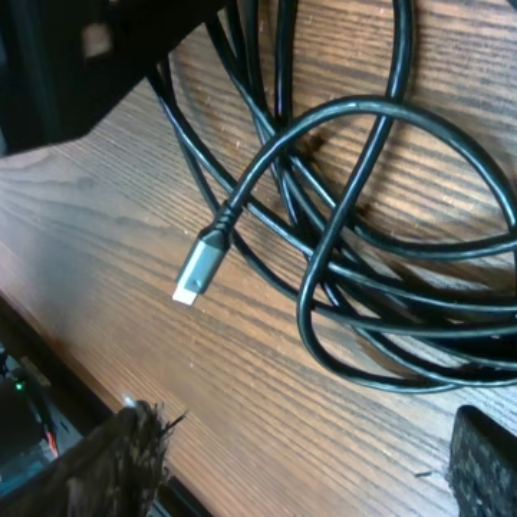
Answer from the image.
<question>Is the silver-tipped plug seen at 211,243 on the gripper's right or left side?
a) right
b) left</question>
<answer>b) left</answer>
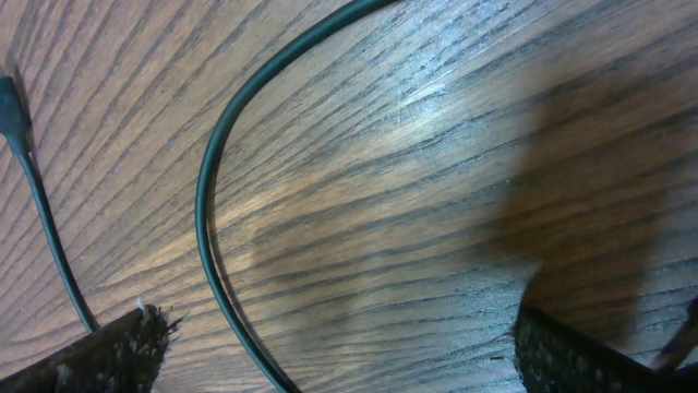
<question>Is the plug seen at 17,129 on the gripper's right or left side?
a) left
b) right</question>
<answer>a) left</answer>
